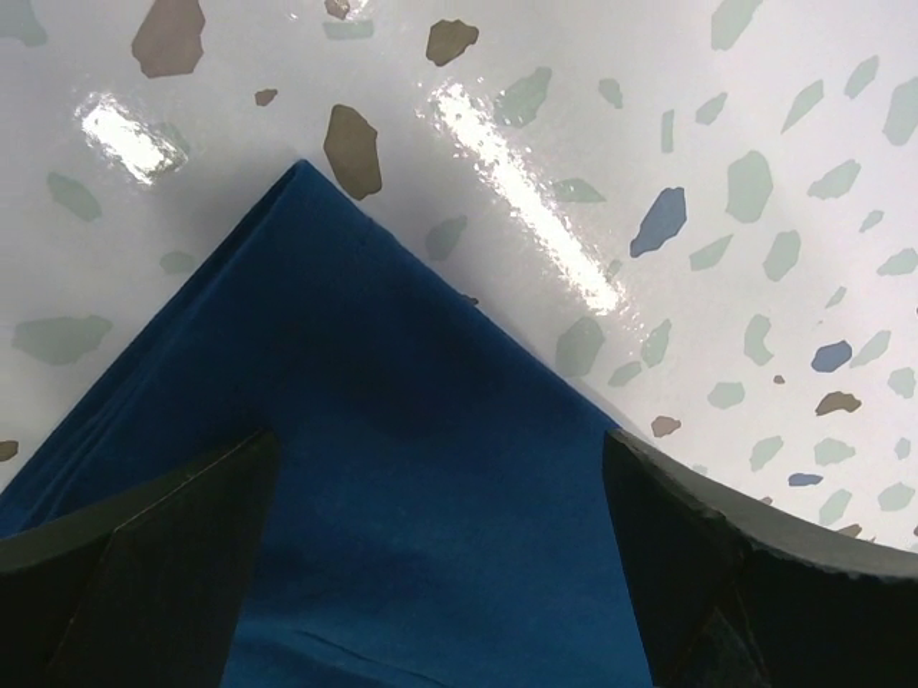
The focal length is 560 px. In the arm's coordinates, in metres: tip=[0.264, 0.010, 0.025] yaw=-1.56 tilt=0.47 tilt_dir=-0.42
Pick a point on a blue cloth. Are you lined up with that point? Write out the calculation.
Blue cloth: pixel (438, 551)
Going straight down, the gripper lands at: (429, 414)
Error right in the picture ≈ 0.001 m
Error up in the picture ≈ -0.049 m
Picture right, in the arm's axes = (cos(yaw), sin(yaw)) = (cos(-1.56), sin(-1.56)) = (0.011, -1.000)
Picture up, in the arm's axes = (-sin(yaw), cos(yaw)) = (1.000, 0.011)
Move = error right × picture right + error up × picture up = 0.001 × (0.011, -1.000) + (-0.049) × (1.000, 0.011) = (-0.049, -0.002) m
New position = tip + move = (0.264, 0.010) + (-0.049, -0.002) = (0.215, 0.008) m
Length of the move = √((-0.049)² + (-0.002)²) = 0.049 m
Lined up (within 0.02 m)? 0.049 ≥ 0.02, so no
